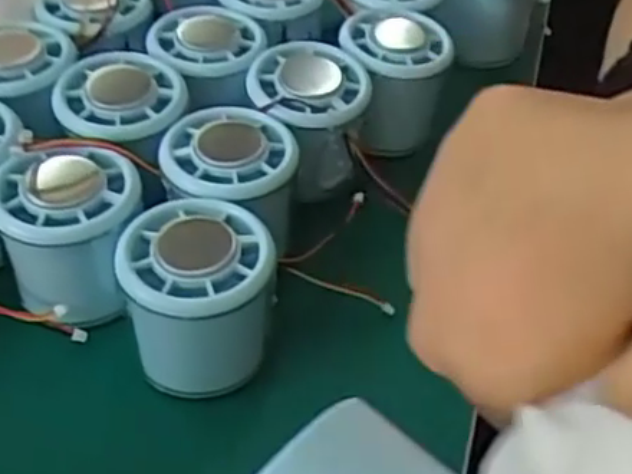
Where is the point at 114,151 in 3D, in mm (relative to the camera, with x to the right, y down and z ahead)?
(-82, -35, 353)

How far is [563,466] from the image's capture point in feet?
0.347

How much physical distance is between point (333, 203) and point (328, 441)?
0.317 metres

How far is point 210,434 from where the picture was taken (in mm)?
348

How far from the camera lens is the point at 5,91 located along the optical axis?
38.4cm

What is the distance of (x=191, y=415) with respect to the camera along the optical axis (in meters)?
0.349

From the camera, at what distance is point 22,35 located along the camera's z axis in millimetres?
417

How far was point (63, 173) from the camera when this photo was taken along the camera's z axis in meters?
0.349

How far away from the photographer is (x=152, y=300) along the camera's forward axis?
0.303 m

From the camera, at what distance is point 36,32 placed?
1.375ft

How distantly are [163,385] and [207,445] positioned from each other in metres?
0.032

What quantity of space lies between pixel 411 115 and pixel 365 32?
4.8cm

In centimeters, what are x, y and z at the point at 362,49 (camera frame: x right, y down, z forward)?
(2.3, -9.2, 41.8)

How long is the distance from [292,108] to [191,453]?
0.153 meters

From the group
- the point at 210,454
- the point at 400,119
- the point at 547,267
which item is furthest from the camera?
the point at 400,119

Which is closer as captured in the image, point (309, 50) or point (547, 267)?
point (547, 267)

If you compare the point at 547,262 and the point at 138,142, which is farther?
the point at 138,142

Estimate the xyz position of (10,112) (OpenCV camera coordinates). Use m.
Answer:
(-0.130, -0.053, 0.371)

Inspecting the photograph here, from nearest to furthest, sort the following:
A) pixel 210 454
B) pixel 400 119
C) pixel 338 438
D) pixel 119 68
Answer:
1. pixel 338 438
2. pixel 210 454
3. pixel 119 68
4. pixel 400 119

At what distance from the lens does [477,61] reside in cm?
50.3

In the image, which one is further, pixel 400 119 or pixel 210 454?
pixel 400 119

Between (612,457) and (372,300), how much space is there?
0.266 m

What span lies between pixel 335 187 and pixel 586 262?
0.289 m
